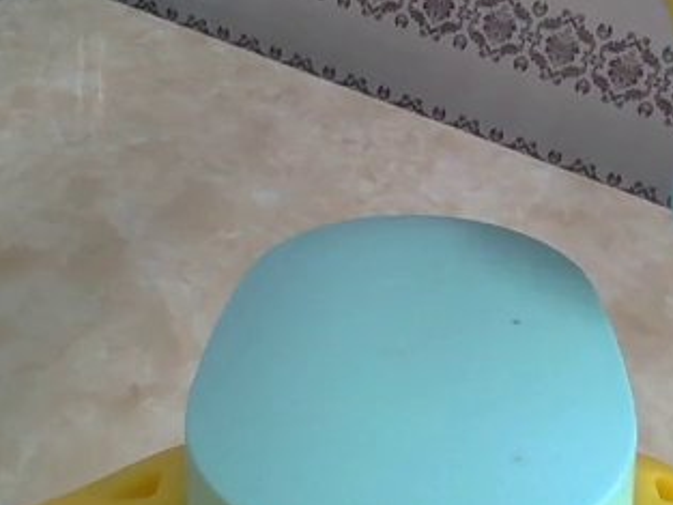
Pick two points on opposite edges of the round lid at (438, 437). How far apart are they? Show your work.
Real size ≈ 3.7 cm
Edge pixels: (188, 437), (635, 437)
Size in pixels = 635 - 188 = 447 px
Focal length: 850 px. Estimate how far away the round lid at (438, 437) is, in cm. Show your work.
Depth = focal length * real size / size in pixels = 850 * 3.7 / 447 = 7.0 cm
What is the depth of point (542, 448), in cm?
6.7
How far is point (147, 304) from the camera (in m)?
0.505
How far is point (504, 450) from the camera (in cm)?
6.7
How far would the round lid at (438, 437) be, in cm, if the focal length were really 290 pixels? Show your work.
Depth = focal length * real size / size in pixels = 290 * 3.7 / 447 = 2.4 cm
